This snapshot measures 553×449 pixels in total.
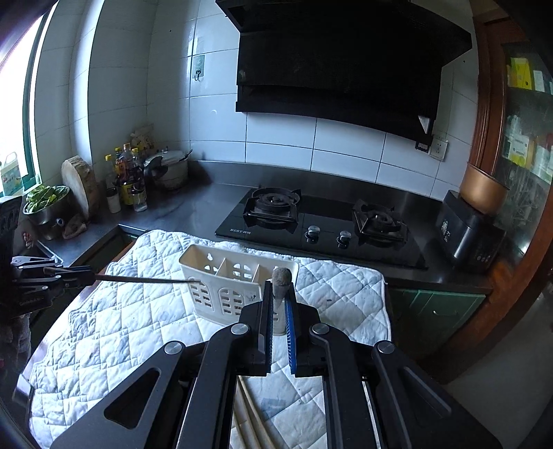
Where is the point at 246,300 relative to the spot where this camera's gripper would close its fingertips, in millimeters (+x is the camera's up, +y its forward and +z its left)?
(-68, 200, 47)

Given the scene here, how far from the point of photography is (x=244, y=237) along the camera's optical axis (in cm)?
68.7

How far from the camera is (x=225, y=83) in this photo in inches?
32.41

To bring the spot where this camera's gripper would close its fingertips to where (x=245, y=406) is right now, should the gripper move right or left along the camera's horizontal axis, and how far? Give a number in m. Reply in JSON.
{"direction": "left", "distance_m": 0.048}

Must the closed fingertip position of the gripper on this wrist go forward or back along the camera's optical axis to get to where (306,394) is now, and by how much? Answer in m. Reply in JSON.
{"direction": "forward", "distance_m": 0.151}

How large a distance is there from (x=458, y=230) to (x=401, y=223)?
24.2cm

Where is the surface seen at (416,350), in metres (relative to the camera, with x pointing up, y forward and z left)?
(-0.548, 0.738, -0.670)

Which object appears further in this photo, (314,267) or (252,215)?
(252,215)

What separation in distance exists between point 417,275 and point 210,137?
1.111 m

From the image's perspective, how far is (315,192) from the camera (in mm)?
1018

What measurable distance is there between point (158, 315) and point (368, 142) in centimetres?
102.2

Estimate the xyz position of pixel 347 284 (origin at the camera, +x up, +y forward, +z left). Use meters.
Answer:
(-0.122, 0.501, -0.179)

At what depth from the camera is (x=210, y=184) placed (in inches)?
41.99

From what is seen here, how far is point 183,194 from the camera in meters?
0.951

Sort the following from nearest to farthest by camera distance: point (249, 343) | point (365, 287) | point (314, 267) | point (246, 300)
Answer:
1. point (249, 343)
2. point (246, 300)
3. point (365, 287)
4. point (314, 267)

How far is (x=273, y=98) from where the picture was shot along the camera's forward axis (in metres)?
0.780

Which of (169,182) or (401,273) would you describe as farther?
(169,182)

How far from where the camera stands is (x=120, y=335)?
12.54 inches

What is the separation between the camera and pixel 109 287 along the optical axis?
41.8cm

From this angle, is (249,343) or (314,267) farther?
(314,267)

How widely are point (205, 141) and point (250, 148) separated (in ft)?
0.841

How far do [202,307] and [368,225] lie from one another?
2.106 ft

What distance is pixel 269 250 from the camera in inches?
25.37

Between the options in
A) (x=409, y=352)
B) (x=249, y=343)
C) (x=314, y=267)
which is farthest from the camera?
(x=409, y=352)

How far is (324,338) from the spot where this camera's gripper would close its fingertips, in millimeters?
63

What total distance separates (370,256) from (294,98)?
696 millimetres

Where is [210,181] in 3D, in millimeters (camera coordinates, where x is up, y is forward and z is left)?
(293, 1091, 350)
